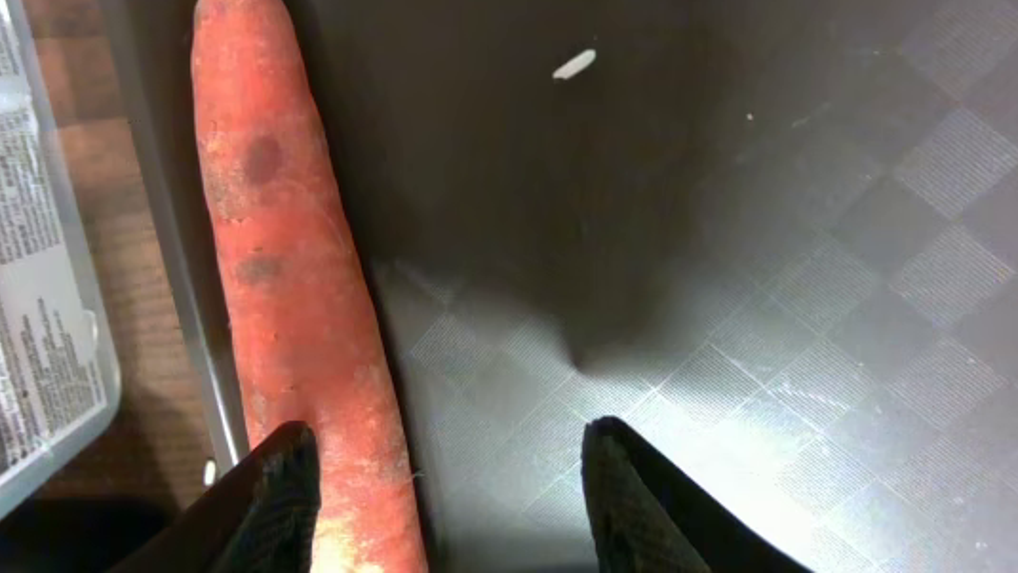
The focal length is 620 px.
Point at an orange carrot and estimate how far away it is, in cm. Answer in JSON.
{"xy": [303, 322], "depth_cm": 9.6}
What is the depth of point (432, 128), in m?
0.104
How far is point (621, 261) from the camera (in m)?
0.103
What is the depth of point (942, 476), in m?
0.101
